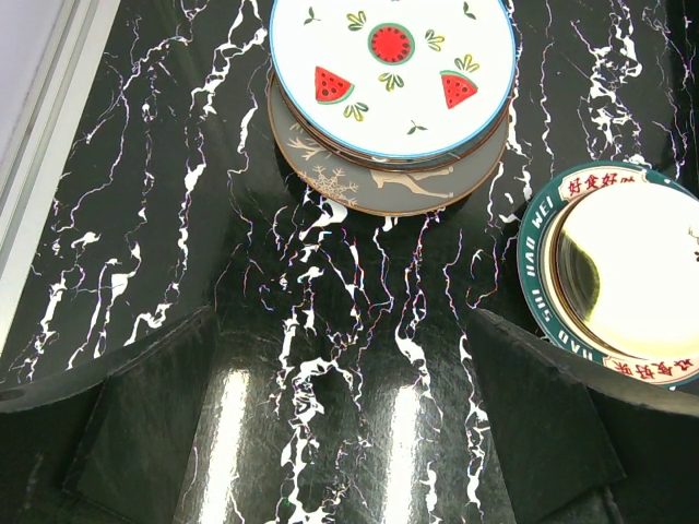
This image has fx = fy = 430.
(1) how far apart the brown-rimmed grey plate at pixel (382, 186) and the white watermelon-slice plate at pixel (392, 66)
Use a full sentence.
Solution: The estimated distance from the white watermelon-slice plate at pixel (392, 66) to the brown-rimmed grey plate at pixel (382, 186) is 10.1 cm.
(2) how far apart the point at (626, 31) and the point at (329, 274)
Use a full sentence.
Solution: The estimated distance from the point at (329, 274) to the point at (626, 31) is 42.1 cm.
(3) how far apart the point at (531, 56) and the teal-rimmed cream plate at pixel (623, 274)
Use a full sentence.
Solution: The estimated distance from the teal-rimmed cream plate at pixel (623, 274) to the point at (531, 56) is 24.2 cm.
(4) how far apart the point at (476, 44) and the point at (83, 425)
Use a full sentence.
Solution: The estimated distance from the point at (83, 425) to the point at (476, 44) is 39.6 cm.
